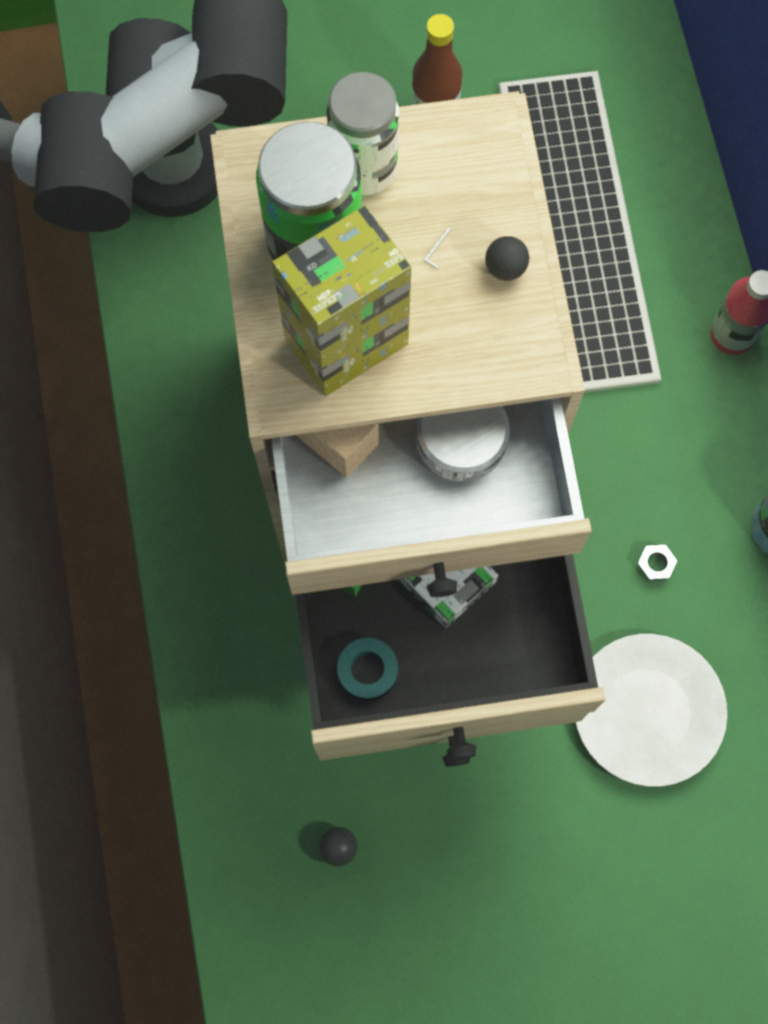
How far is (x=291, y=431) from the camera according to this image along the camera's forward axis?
124.7 cm

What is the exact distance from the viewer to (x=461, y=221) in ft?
4.274

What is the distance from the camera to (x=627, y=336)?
1.742 m

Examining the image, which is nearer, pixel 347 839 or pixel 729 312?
pixel 347 839

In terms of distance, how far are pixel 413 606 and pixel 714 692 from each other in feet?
1.427

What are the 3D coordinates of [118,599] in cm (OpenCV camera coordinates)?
(-44.9, 14.8, 241.3)

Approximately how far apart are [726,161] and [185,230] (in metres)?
0.690

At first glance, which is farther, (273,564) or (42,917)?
(42,917)

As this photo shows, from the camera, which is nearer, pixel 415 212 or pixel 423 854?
pixel 415 212

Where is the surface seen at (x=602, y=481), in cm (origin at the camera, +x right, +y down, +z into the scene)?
(26.2, -3.7, 170.8)

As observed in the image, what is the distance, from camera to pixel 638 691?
5.357 ft

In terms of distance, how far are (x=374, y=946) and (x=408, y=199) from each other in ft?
2.633

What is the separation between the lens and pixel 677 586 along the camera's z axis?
5.485 ft

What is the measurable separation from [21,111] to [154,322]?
111.9cm

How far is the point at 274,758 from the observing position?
1616mm

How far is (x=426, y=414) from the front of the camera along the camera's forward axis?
1256mm

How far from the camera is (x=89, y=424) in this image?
2.501m
